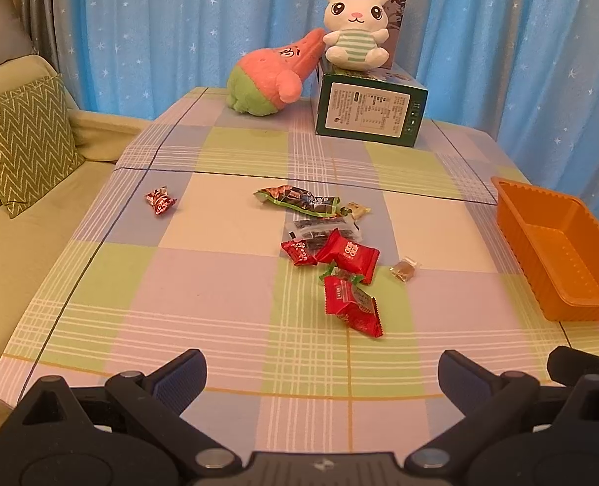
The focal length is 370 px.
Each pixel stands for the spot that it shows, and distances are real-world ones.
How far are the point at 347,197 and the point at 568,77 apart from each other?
79.5 centimetres

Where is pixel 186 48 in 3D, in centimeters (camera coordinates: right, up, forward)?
(-36.9, 62.7, 102.4)

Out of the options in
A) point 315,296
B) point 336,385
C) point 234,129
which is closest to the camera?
point 336,385

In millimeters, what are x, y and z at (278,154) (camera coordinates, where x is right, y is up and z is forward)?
(-36, 147, 603)

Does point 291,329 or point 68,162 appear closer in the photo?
point 291,329

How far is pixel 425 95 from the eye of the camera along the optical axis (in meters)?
0.631

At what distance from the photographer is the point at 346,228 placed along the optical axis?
444mm

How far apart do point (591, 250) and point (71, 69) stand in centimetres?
168.6

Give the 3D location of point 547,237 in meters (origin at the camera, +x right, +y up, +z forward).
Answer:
(0.421, 0.016, 0.524)

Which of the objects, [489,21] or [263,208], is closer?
[263,208]

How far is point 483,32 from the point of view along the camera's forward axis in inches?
30.13

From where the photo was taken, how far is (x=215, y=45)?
0.974 m

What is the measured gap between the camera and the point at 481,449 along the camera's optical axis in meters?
0.058

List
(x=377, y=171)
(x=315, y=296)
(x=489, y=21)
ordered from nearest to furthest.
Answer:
1. (x=315, y=296)
2. (x=377, y=171)
3. (x=489, y=21)

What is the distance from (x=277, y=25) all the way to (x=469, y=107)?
0.592 m

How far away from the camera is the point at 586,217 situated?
492 mm

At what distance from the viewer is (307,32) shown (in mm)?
917

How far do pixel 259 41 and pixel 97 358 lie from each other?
3.102 feet

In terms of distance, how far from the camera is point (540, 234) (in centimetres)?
52.7

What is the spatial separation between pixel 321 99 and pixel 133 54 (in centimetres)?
87.7

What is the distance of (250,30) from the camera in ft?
2.996

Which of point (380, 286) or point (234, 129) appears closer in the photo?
point (380, 286)

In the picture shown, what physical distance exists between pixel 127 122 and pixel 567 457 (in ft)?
4.238
